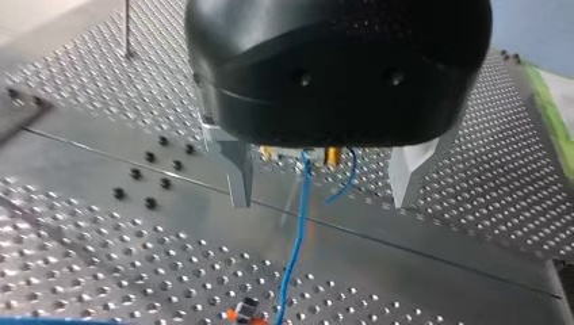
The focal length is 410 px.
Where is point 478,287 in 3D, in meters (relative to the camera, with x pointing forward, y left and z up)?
(0.400, -0.182, -0.113)

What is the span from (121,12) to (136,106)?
10.29 inches

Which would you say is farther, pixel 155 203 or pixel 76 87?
pixel 76 87

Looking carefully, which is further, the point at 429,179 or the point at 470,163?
the point at 470,163

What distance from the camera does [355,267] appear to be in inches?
15.08

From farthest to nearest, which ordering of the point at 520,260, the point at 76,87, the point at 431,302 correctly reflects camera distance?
1. the point at 76,87
2. the point at 520,260
3. the point at 431,302

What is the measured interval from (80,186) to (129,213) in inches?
2.16

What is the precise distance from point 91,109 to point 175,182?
14.7 cm

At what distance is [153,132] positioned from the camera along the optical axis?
0.46m

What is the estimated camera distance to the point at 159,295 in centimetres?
31.6

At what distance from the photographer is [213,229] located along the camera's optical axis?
1.236ft

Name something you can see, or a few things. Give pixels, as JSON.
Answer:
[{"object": "blue cable", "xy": [299, 234]}]

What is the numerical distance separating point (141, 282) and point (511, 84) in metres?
0.79

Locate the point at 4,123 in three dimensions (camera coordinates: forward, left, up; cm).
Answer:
(41.0, 28.4, 4.7)

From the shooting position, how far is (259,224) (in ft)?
1.29

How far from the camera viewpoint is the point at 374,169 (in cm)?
50.3

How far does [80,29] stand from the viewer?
594 millimetres

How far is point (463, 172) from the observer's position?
545 millimetres
